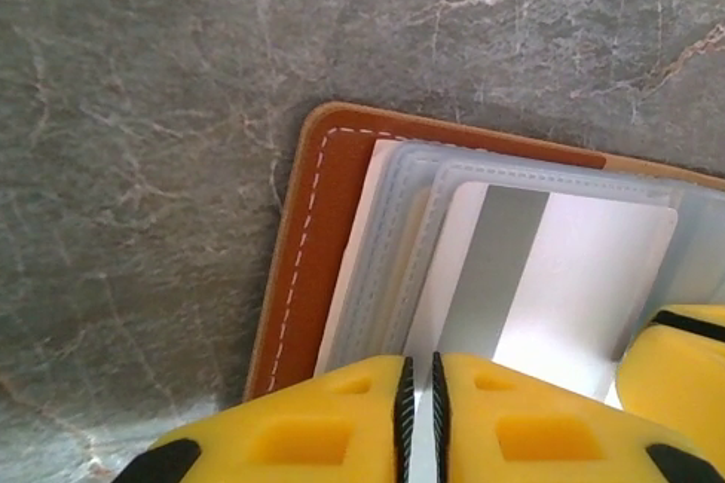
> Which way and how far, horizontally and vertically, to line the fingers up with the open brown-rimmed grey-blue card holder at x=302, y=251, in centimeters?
left 1.8 and up 2.3
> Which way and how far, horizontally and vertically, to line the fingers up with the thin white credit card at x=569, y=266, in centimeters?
right 2.8 and up 0.7
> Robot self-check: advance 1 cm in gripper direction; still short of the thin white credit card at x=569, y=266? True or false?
true
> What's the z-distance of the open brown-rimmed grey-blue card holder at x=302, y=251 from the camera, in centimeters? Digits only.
8.6
